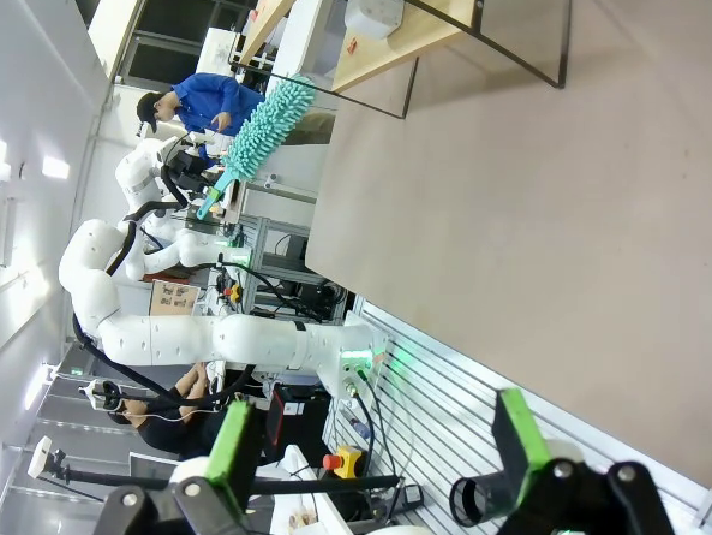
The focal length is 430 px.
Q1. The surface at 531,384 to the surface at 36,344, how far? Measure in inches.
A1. 201.8

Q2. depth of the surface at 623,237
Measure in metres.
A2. 0.384

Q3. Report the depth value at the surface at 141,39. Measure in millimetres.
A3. 5054

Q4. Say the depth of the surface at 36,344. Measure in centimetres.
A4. 384.3

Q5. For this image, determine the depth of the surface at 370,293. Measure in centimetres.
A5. 84.1

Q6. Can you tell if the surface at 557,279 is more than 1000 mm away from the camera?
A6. No.

